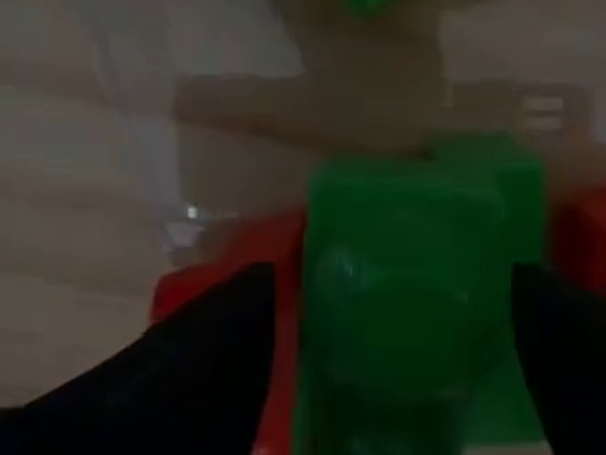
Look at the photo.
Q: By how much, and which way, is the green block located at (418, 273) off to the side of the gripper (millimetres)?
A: Right by 3 millimetres.
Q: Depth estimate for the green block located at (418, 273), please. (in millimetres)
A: Approximately 102 millimetres.
